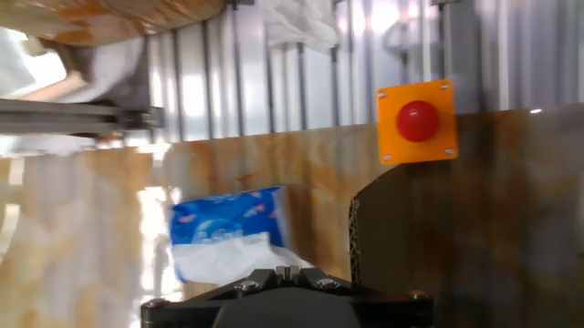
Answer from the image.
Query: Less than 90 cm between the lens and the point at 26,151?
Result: Yes
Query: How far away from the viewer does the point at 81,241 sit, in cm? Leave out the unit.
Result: 55.8
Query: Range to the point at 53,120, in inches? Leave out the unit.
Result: 15.7
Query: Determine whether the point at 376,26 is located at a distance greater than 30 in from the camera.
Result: No
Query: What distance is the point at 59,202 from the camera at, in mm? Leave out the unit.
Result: 562
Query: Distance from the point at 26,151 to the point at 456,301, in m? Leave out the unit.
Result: 0.581
